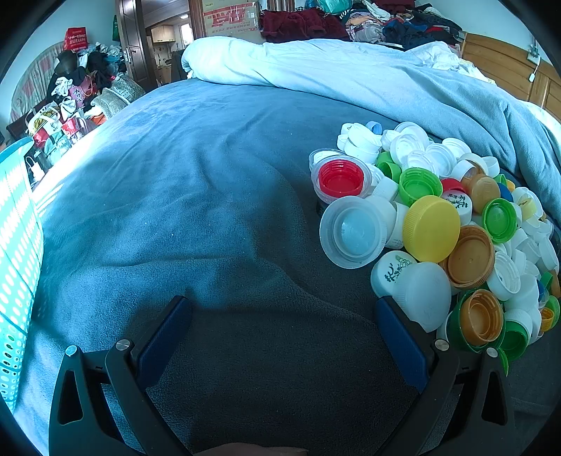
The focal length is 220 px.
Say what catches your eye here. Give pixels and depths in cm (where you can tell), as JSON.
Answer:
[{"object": "red cap", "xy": [341, 178], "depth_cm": 13.4}, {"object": "dark blue bedspread", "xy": [196, 182], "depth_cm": 17.6}, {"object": "large yellow cap", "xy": [431, 229], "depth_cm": 9.4}, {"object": "turquoise perforated basket", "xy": [16, 253]}, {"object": "clear lid", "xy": [354, 232]}, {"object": "frosted white cap", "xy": [423, 295], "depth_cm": 8.5}]

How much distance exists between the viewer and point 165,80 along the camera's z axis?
2.693 meters

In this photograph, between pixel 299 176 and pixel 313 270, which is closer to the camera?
pixel 313 270

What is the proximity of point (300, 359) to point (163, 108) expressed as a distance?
61.4 centimetres

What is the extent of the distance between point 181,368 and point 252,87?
598 millimetres

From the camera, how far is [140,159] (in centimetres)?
23.8

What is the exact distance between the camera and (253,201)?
15.5cm

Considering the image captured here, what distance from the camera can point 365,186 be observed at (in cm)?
12.8

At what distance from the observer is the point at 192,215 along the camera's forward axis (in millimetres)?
147

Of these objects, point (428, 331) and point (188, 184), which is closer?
point (428, 331)

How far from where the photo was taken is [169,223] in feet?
0.469

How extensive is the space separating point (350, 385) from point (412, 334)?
0.117 ft

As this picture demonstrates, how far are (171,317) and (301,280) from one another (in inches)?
2.66

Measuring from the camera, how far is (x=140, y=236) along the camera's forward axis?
5.33 inches

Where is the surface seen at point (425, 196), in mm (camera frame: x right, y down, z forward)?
(83, -23, 101)

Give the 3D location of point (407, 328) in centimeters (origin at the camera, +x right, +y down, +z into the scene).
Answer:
(5.1, 3.7, 7.0)

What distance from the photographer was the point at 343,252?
0.369ft

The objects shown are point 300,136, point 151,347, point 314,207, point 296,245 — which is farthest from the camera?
point 300,136
